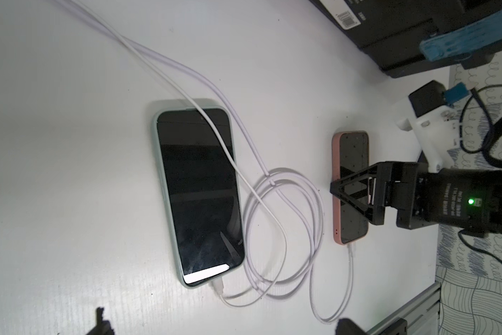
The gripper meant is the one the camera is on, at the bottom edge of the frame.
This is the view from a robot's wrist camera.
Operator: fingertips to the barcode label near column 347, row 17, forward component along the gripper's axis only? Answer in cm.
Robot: About 27.1 centimeters.
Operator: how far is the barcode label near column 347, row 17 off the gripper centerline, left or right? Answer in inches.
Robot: It's 5.5 inches right.
